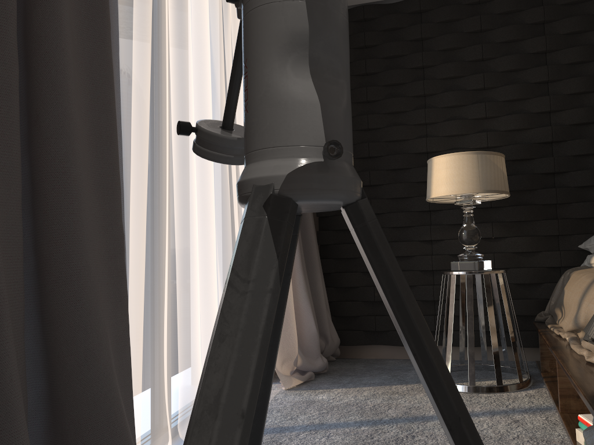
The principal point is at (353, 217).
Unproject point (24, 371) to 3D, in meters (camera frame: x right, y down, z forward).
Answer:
(-0.51, 0.24, 0.79)

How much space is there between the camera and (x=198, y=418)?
307 millimetres

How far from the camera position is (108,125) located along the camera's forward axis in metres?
1.03

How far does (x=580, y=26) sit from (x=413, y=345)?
3.44 metres

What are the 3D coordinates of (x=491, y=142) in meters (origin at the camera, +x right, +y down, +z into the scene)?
(0.90, -0.49, 3.34)

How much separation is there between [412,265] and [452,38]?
156 cm

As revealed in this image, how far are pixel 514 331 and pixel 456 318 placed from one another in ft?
1.75

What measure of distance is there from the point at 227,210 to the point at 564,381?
5.11 ft

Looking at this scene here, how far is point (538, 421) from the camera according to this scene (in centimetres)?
209

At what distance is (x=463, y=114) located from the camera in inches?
135

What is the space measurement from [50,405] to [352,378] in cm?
223

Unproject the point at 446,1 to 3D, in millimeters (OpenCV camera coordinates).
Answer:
(648, -1491, 3518)

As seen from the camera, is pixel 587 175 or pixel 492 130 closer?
pixel 587 175

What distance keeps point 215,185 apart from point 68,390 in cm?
128

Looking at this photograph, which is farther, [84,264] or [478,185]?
[478,185]

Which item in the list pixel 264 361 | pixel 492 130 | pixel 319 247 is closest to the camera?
pixel 264 361

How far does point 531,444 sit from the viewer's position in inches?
72.5

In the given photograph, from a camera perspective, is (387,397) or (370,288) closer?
(387,397)

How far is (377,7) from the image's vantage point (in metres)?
3.62

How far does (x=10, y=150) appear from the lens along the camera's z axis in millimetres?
812

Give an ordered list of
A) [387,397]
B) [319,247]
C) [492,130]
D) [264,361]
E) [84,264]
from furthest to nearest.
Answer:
[319,247] → [492,130] → [387,397] → [84,264] → [264,361]

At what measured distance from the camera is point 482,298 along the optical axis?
3016 millimetres

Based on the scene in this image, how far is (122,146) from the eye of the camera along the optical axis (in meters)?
1.37
